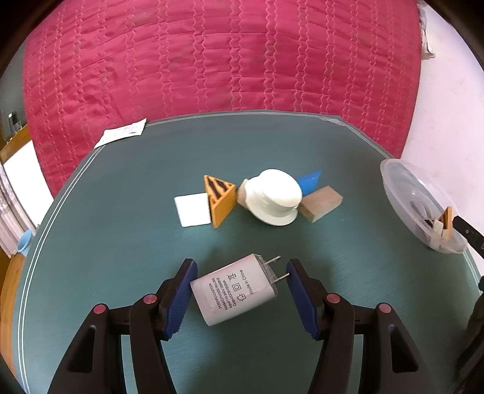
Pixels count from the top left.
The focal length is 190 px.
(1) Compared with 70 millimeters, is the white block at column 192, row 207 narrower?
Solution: Yes
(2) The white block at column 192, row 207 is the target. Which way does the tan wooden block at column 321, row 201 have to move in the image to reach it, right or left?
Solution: left
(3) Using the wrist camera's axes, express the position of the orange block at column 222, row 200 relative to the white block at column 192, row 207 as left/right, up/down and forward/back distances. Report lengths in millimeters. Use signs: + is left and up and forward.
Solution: [-27, +7, +10]
